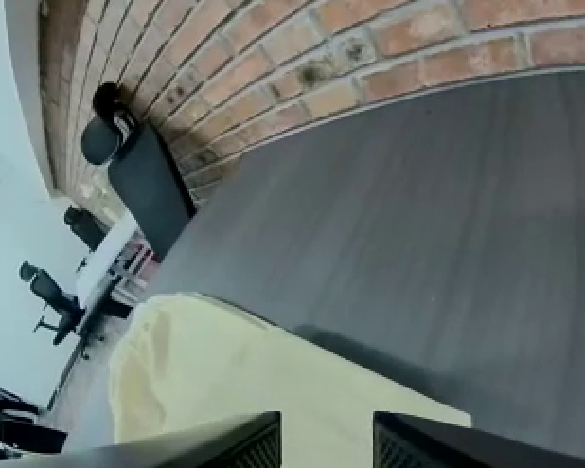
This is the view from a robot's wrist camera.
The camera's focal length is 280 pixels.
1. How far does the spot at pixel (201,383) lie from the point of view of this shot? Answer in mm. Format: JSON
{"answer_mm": 262}
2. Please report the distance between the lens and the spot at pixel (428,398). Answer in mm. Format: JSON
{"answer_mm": 134}
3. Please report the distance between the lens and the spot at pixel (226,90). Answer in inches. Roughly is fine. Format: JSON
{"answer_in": 23}
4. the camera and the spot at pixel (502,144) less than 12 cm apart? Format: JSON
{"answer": false}
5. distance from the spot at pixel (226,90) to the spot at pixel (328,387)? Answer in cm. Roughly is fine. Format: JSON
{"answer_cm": 60}
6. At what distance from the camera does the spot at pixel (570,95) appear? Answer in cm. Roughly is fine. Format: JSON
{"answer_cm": 20}
